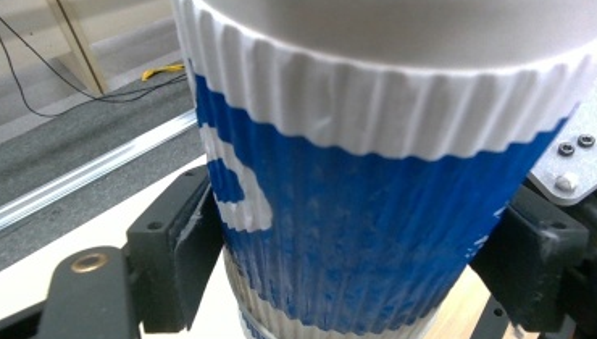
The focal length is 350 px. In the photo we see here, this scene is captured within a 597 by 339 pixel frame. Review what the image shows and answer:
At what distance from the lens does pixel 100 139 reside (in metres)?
1.420

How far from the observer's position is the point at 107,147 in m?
1.396

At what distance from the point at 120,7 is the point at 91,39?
0.588 ft

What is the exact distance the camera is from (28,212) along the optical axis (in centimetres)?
120.1

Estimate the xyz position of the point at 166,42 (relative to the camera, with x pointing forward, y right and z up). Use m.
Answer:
(1.815, -0.682, 0.659)

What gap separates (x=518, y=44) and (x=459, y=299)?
0.482m

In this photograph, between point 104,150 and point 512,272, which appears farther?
point 104,150

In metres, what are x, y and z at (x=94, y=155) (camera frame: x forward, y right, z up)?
(1.368, -0.792, 0.054)

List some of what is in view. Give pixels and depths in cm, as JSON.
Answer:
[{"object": "top cup", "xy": [350, 212], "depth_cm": 5.2}]

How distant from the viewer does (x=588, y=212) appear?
0.453 ft

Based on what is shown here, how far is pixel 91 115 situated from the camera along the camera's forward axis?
59.03 inches

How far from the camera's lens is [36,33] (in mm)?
1281

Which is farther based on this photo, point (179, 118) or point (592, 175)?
point (179, 118)

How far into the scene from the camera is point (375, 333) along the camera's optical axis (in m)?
0.077

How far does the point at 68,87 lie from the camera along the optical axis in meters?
1.531

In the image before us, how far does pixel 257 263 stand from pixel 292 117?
0.036 metres

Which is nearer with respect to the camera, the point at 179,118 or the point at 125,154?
the point at 125,154

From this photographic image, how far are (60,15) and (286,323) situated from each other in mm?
1634
